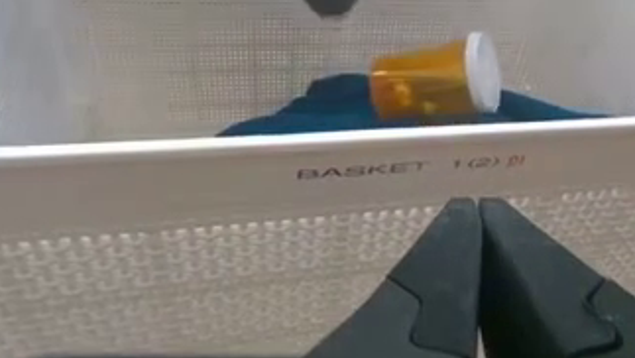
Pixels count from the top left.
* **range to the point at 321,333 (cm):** 19.0
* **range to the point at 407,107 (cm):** 37.1
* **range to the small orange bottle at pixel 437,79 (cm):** 36.1
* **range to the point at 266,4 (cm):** 41.3
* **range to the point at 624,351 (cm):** 5.8
